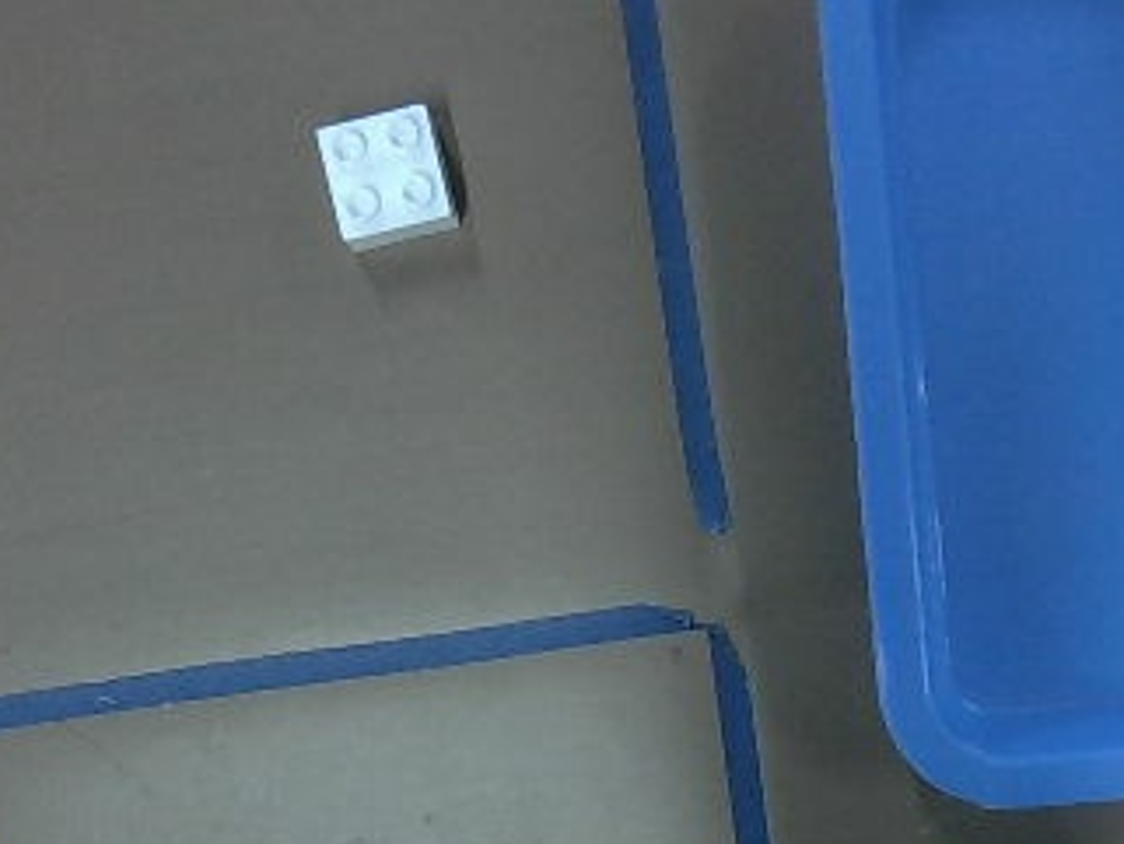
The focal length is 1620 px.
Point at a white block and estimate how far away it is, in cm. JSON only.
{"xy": [390, 190], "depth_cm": 46.9}
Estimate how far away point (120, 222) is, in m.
0.48
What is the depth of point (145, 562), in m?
0.49
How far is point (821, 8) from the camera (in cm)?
43.7
